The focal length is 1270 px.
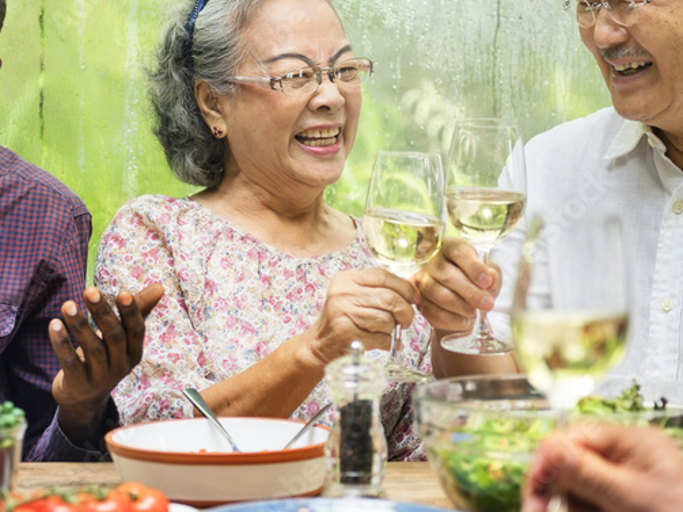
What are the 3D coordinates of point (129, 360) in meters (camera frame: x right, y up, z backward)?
(-0.32, -0.16, -1.91)

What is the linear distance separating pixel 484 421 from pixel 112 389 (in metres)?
0.83

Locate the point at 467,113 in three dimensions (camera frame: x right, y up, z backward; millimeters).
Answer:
(304, 346, -3125)

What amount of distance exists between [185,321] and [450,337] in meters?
0.53

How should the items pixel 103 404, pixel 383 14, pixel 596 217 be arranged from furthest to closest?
pixel 383 14 > pixel 103 404 > pixel 596 217

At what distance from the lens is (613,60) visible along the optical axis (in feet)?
7.96

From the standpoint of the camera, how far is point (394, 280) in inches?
74.4

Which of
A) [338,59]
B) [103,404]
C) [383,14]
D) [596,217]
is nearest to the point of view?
[596,217]

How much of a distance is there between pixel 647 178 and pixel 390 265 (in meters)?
0.92

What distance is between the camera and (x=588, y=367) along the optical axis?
1105 millimetres

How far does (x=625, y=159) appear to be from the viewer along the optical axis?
2564 millimetres

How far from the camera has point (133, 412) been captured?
7.20ft

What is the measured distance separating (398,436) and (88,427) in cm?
59

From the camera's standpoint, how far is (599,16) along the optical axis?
2.42m

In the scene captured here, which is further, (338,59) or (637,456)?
(338,59)

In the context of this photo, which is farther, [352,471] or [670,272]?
[670,272]

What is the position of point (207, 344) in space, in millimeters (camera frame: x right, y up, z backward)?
(-247, -163, -2328)

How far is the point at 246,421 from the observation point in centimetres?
170

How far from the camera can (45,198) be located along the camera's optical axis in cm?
249

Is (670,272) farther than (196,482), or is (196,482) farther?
(670,272)

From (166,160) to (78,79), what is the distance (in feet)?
0.99

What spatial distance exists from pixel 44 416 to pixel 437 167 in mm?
1077

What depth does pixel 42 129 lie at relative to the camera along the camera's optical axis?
2980mm
